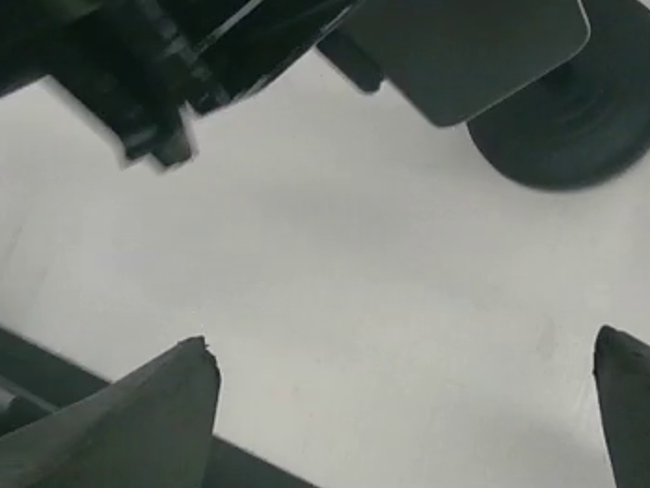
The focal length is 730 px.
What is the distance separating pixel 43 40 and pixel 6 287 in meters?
0.423

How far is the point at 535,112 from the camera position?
37.2 centimetres

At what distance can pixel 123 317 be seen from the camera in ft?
1.612

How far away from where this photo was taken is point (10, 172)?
582mm

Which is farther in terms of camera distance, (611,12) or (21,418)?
(21,418)

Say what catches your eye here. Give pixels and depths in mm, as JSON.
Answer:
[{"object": "phone", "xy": [466, 10], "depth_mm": 236}]

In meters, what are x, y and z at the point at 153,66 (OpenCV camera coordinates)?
(-0.041, -0.044, 0.186)

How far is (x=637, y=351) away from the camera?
0.122 meters

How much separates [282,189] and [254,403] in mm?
131

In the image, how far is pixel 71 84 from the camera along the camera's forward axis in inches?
7.12

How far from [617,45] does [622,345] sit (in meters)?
0.281

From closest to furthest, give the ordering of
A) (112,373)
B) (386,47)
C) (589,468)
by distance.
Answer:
(386,47) → (589,468) → (112,373)

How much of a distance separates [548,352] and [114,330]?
0.933ft

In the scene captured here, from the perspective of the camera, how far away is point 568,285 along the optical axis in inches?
14.03

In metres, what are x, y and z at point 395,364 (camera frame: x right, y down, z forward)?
(0.039, 0.065, 0.391)

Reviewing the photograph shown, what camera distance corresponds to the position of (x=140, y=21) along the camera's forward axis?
0.174 metres

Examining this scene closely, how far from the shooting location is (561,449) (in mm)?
338

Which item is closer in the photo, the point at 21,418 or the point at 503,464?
the point at 503,464
